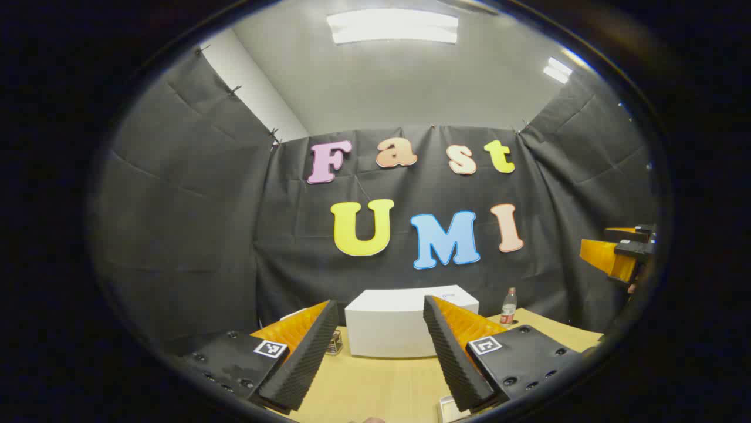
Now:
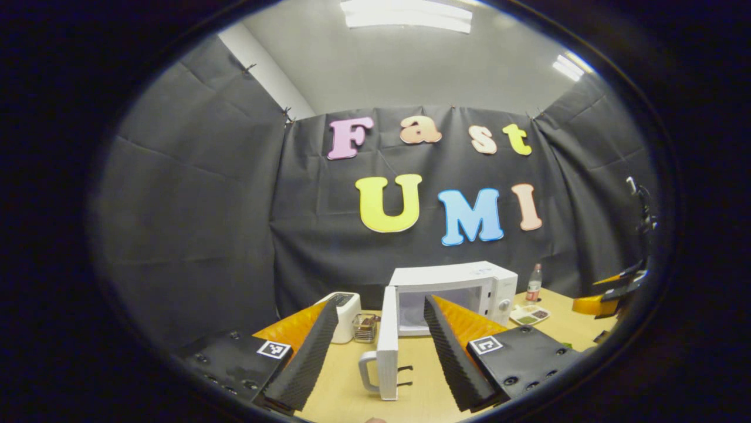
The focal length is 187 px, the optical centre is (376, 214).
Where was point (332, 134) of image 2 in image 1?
[313, 158]
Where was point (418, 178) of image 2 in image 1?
[390, 203]
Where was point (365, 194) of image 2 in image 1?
[339, 219]
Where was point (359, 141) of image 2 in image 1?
[337, 165]
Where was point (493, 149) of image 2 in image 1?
[472, 169]
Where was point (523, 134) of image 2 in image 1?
[506, 150]
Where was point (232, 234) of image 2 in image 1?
[217, 251]
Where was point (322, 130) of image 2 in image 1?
[304, 153]
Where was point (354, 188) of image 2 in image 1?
[330, 212]
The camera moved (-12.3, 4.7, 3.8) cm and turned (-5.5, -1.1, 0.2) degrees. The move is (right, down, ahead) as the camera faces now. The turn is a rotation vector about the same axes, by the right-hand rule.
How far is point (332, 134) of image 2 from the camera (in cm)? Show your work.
In image 1: (313, 158)
Lens distortion: too large to triangulate
Depth ≈ 111.1 cm
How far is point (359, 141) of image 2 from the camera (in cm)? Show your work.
In image 1: (337, 165)
Lens distortion: too large to triangulate
Depth ≈ 107.5 cm
